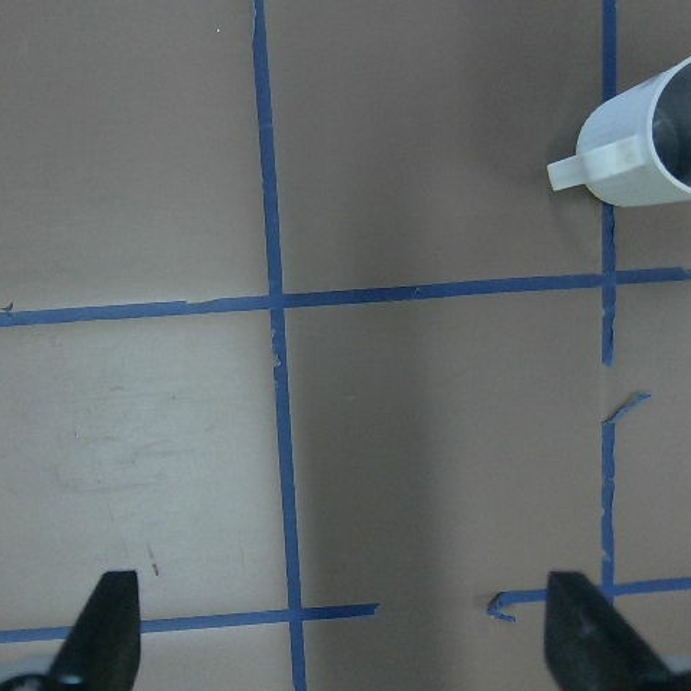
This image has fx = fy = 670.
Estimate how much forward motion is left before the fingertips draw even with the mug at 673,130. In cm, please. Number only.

31.4

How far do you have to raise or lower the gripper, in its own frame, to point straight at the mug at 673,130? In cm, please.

up by 17.5

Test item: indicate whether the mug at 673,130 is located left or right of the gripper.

right

